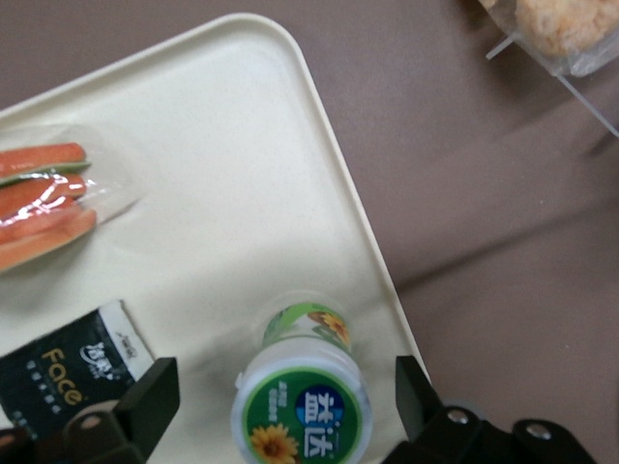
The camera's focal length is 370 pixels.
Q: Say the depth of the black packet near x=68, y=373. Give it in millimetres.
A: 197 millimetres
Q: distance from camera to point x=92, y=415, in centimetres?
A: 9.9 centimetres
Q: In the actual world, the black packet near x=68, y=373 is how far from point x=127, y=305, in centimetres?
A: 4.4 centimetres
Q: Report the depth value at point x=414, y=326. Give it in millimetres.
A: 223 millimetres
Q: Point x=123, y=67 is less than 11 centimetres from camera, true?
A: nope
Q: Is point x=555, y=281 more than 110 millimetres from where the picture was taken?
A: yep
